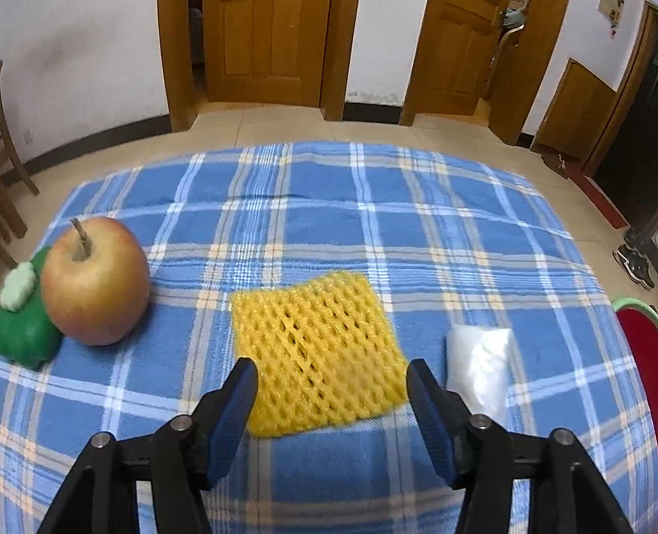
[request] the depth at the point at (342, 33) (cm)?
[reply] 119
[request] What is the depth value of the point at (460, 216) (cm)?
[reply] 23
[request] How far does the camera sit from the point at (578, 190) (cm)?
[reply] 159
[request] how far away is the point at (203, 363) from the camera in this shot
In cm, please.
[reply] 14
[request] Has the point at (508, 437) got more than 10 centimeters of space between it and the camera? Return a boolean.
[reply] False
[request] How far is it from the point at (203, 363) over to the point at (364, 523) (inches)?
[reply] 4
